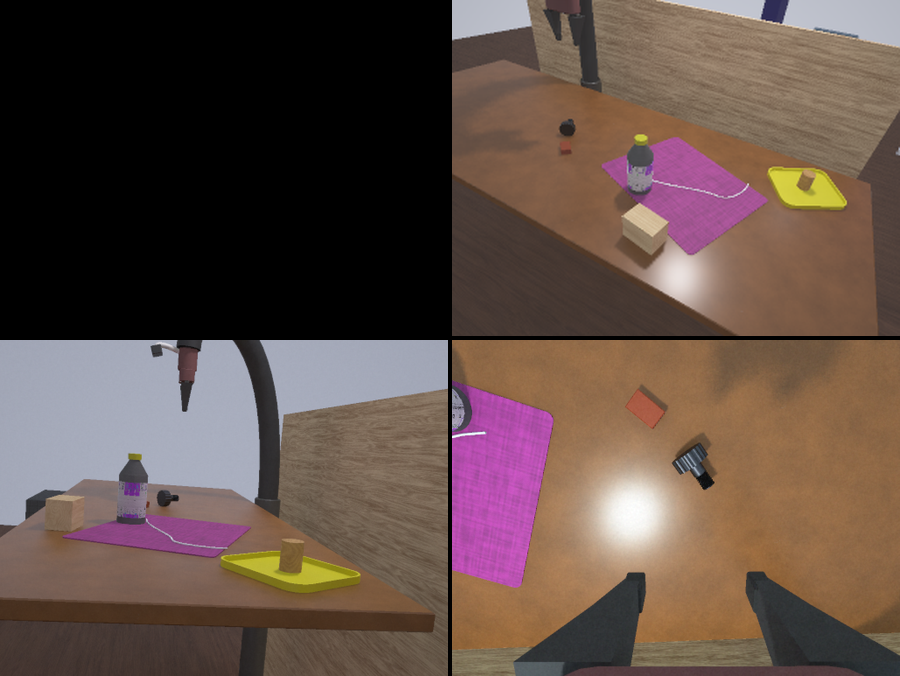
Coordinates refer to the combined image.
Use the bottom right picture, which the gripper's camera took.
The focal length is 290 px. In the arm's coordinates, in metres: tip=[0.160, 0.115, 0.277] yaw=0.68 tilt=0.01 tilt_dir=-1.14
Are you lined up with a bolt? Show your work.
Bolt: pixel (694, 465)
Spot straight below the gripper: (685, 483)
Gap right in the picture ≈ 0.011 m
Gap up in the picture ≈ 0.034 m
Picture right, in the arm's axes = (cos(yaw), sin(yaw)) = (cos(0.68), sin(0.68)) = (0.778, 0.629)
Picture up, in the arm's axes = (-sin(yaw), cos(yaw)) = (-0.629, 0.778)
Move = gap right * picture right + gap up * picture up = 0.011 * (0.778, 0.629) + 0.034 * (-0.629, 0.778) = (-0.013, 0.033) m
Goal = tip + move = (0.160, 0.115) + (-0.013, 0.033) = (0.147, 0.148) m
Distance to move = sqrt((-0.013)^2 + 0.033^2) = 0.035 m
Lined up (within 0.02 m)? 0.035 >= 0.02, so no
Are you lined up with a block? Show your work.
Block: pixel (646, 409)
Spot straight below the gripper: (685, 483)
Gap right in the picture ≈ -0.055 m
Gap up in the picture ≈ 0.106 m
Picture right, in the arm's axes = (cos(yaw), sin(yaw)) = (cos(0.68), sin(0.68)) = (0.778, 0.629)
Picture up, in the arm's axes = (-sin(yaw), cos(yaw)) = (-0.629, 0.778)
Move = gap right * picture right + gap up * picture up = -0.055 * (0.778, 0.629) + 0.106 * (-0.629, 0.778) = (-0.109, 0.048) m
Goal = tip + move = (0.160, 0.115) + (-0.109, 0.048) = (0.051, 0.163) m
Distance to move = sqrt((-0.109)^2 + 0.048^2) = 0.119 m
Lined up (within 0.02 m)? 0.119 >= 0.02, so no
